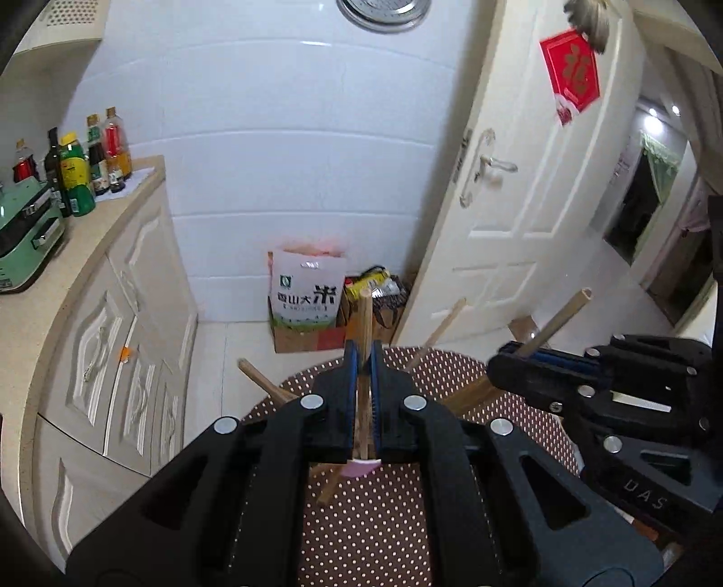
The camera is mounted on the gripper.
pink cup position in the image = (362,468)
